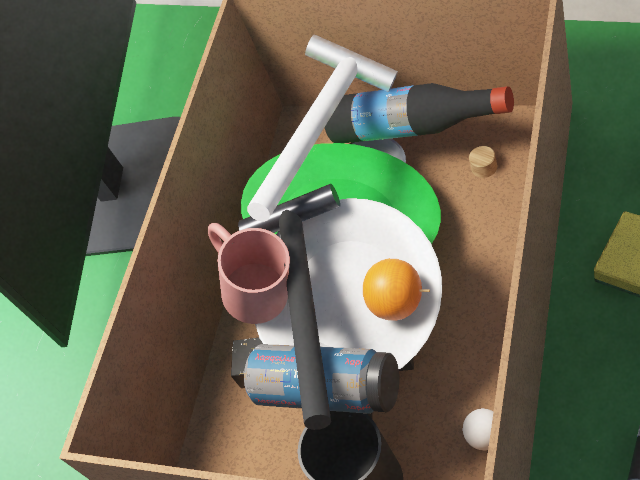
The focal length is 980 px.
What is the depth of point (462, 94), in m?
1.139
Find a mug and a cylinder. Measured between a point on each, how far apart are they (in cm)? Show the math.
Mug: at (251, 270), depth: about 106.2 cm
Cylinder: at (483, 161), depth: about 120.0 cm
Gap across the image: about 30.3 cm
Depth gap = 120.0 - 106.2 = 13.8 cm
Distance = sqrt(gap across the image^2 + depth gap^2) = sqrt(30.3^2 + 13.8^2) = 33.3 cm
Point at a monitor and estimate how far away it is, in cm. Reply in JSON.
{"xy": [68, 152], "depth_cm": 121.6}
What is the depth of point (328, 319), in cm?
104.6
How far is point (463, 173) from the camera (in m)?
1.229
